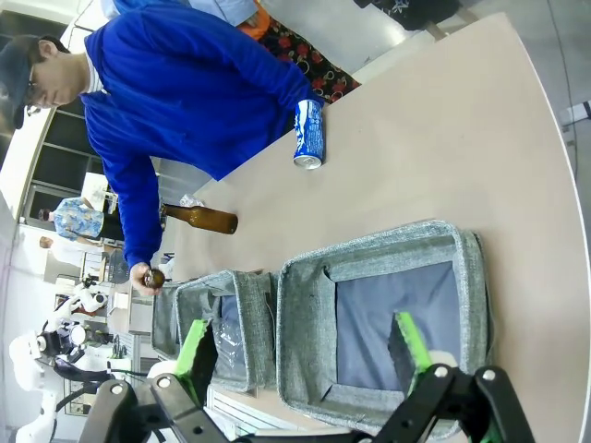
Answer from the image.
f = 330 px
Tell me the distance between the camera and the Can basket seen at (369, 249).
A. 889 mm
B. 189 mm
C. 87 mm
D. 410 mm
D
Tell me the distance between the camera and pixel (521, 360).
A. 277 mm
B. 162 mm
A
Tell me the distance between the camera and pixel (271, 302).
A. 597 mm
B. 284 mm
A
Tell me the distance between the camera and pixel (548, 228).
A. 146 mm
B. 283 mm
B
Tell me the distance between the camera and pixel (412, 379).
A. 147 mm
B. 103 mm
B
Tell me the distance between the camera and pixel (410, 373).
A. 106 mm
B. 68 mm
A
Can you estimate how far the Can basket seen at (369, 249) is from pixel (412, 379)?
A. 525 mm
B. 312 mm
B
